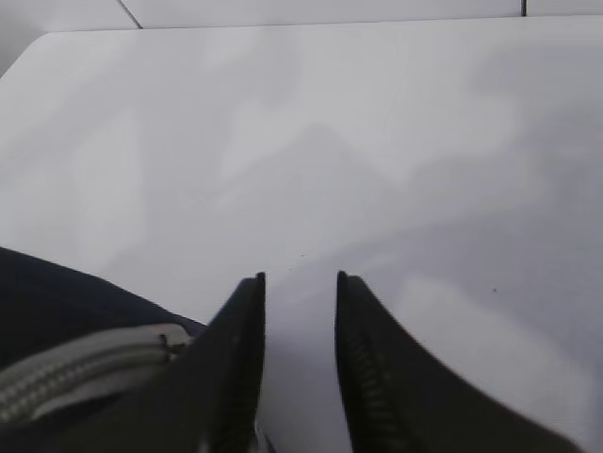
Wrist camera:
Question: Which object has the greater depth, the point at column 192, row 362 or the point at column 415, row 187?
A: the point at column 192, row 362 B: the point at column 415, row 187
Answer: B

Question: how far away is the point at column 77, row 243 from the point at column 588, row 96
A: 39.3 cm B: 14.9 cm C: 24.2 cm
Answer: A

Question: Which is the far one, the point at column 267, row 418 or the point at column 182, row 167?
A: the point at column 182, row 167 B: the point at column 267, row 418
Answer: A

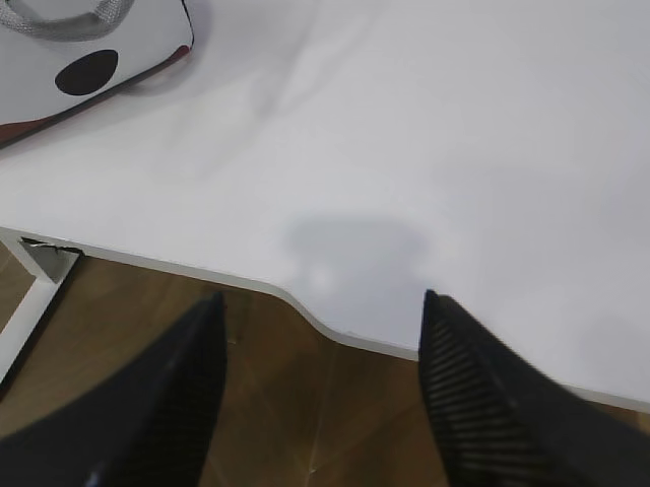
Question: Which object has the greater depth, the point at column 260, row 19 or the point at column 65, row 262?
A: the point at column 65, row 262 B: the point at column 260, row 19
Answer: A

Question: how far away is the point at column 79, row 278 from the point at column 260, row 19
A: 48.4 cm B: 97.3 cm C: 195.4 cm D: 392.5 cm
Answer: B

Question: Which is the far one, the point at column 481, row 290 or the point at column 79, row 278?
A: the point at column 481, row 290 B: the point at column 79, row 278
Answer: B

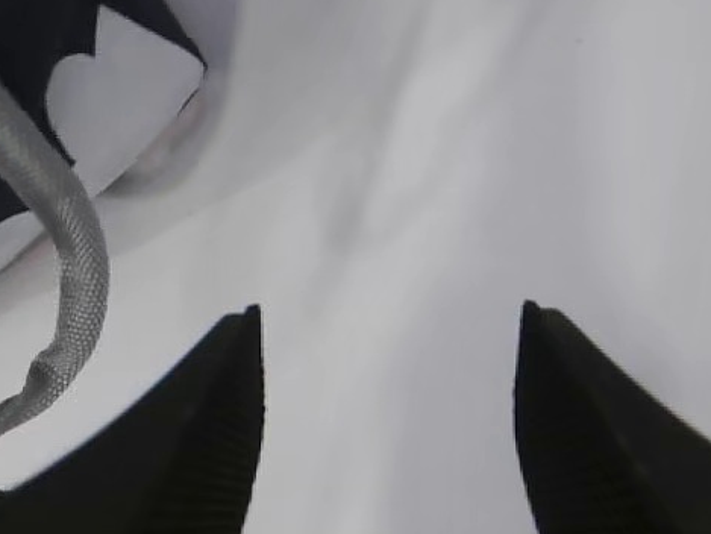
Question: how far away is the point at column 343, row 257 from the point at column 135, row 90
A: 4.8 cm B: 13.4 cm C: 2.8 cm D: 8.0 cm
Answer: B

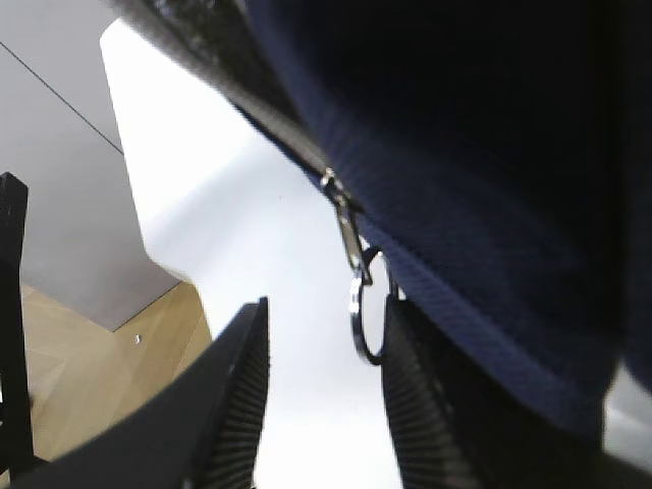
Question: how far away is the point at column 73, row 108 from the point at column 91, row 401
A: 52.6 cm B: 33.7 cm C: 82.1 cm D: 21.6 cm
Answer: C

